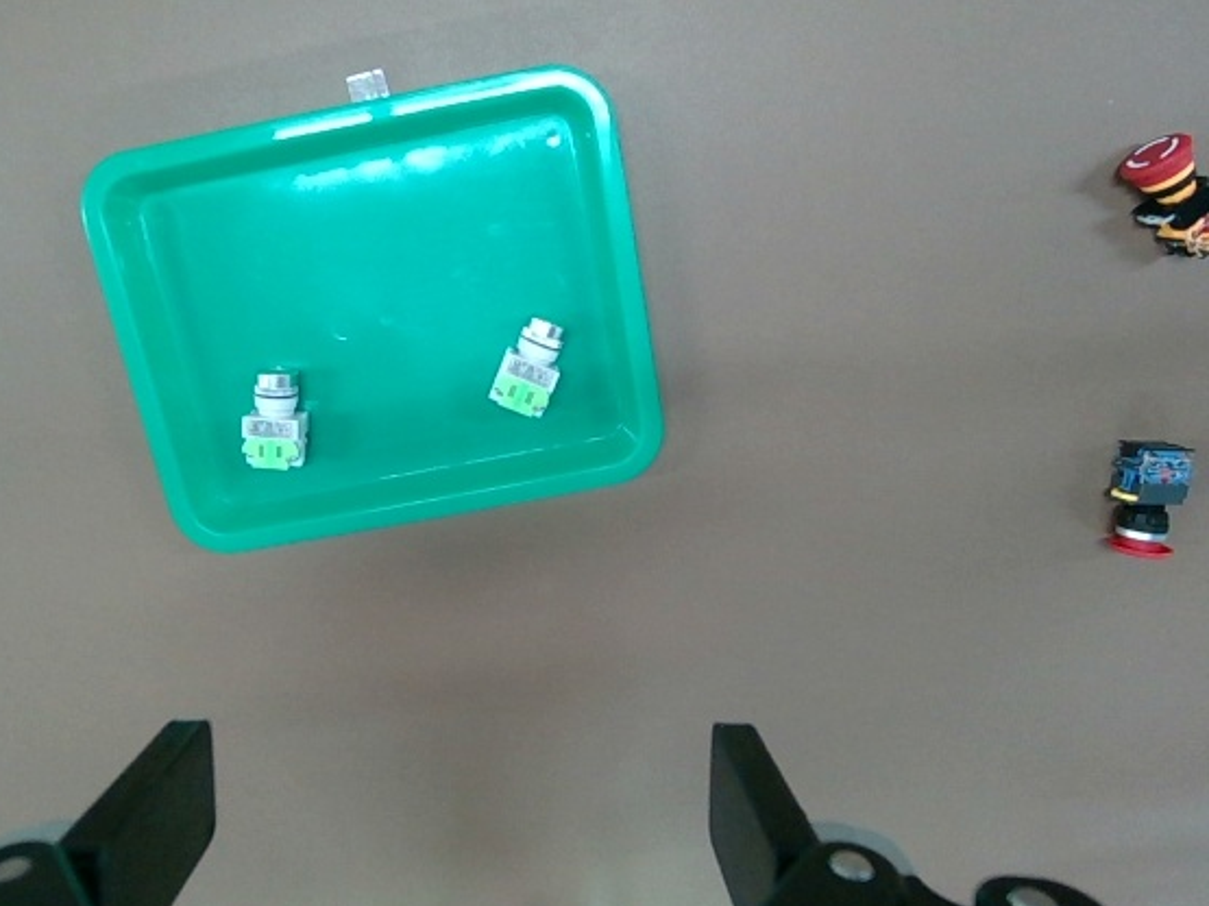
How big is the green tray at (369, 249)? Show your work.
True size ≈ 33.0 cm
Opposite edges: (125, 360), (637, 264)
Size in the image = √((637 - 125)² + (360 - 264)²) = 521 px
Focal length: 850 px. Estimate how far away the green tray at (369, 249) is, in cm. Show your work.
Distance from the camera = focal length · true size / size in the image = 850 · 33.0 / 521 = 53.8 cm
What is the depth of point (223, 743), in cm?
63.6
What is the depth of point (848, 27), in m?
0.521
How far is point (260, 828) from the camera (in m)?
0.654
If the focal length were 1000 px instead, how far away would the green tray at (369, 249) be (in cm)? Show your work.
Distance from the camera = focal length · true size / size in the image = 1000 · 33.0 / 521 = 63.3 cm
